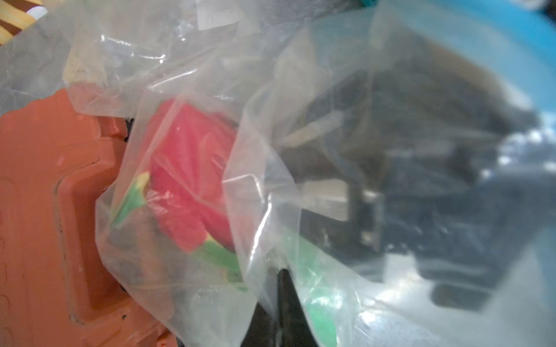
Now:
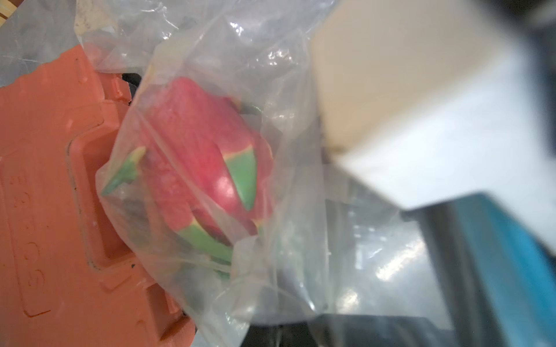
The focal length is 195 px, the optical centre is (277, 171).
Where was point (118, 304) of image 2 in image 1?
out of view
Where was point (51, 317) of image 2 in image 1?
out of view
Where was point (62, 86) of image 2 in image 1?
[58, 125]
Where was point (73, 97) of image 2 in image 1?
[68, 136]
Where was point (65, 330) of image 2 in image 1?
out of view
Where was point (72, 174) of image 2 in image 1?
[57, 216]
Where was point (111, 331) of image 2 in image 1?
out of view
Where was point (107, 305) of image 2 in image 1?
out of view
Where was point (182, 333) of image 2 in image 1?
out of view
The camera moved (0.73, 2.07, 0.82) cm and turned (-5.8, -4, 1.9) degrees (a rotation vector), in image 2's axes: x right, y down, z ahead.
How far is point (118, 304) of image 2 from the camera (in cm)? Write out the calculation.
Same point in image 1: out of view, so can't triangulate
Depth: about 15.1 cm
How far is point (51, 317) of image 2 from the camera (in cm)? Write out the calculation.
Same point in image 1: out of view, so can't triangulate
Depth: about 15.9 cm
